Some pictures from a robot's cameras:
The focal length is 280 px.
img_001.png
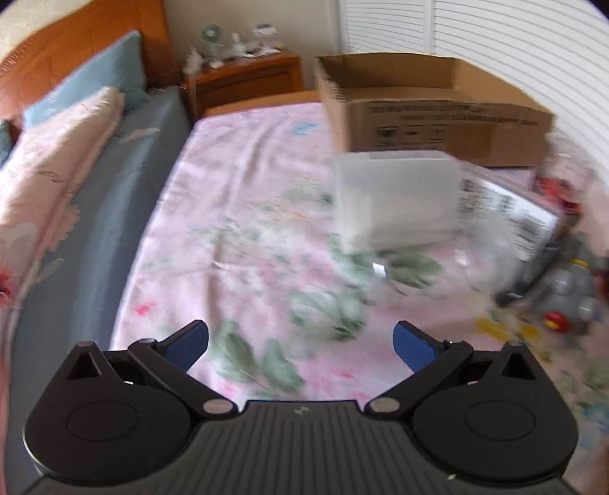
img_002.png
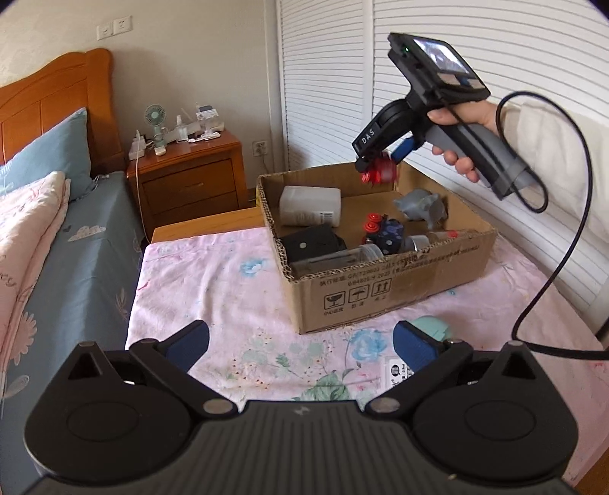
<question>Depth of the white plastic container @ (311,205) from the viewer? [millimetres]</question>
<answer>Around 383 millimeters.</answer>
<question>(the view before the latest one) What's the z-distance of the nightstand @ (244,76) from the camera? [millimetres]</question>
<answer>Around 927 millimeters.</answer>
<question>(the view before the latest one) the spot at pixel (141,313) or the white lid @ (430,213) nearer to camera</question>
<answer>The white lid @ (430,213).</answer>
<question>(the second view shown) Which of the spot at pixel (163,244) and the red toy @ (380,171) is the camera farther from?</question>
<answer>The spot at pixel (163,244).</answer>
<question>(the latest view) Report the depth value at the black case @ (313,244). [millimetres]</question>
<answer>Around 330 millimeters.</answer>
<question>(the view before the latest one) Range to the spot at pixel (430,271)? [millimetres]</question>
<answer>Around 183 millimeters.</answer>
